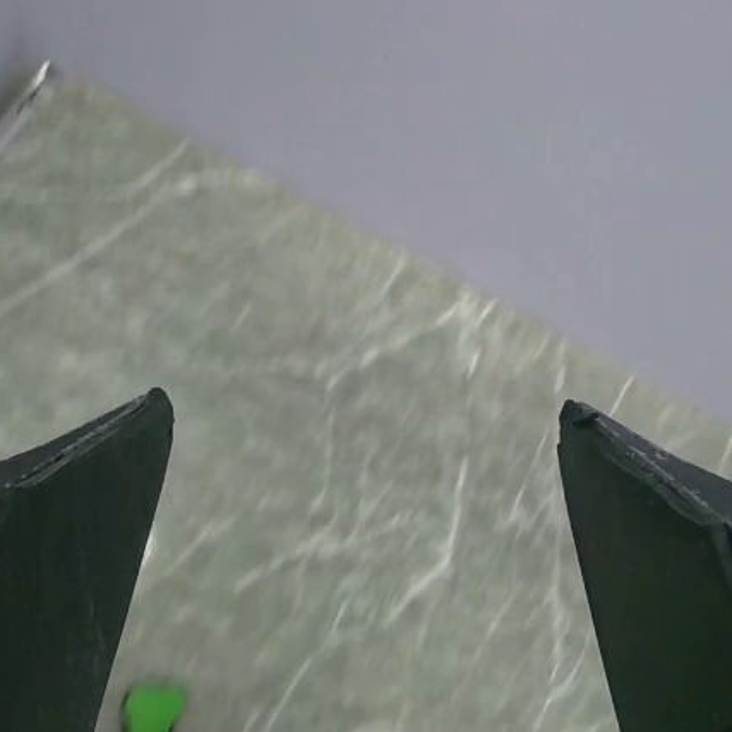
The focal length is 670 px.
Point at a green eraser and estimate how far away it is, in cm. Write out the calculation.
Position in the image: (155, 707)
Edges: (124, 712), (182, 712)
Size in pixels = 182 - 124 = 58 px
Physical size: about 3.7 cm
Depth = focal length * physical size / size in pixels = 670 * 3.7 / 58 = 42.7 cm
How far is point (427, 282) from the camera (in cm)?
66.4
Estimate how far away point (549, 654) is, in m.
0.58
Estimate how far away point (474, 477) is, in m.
0.61
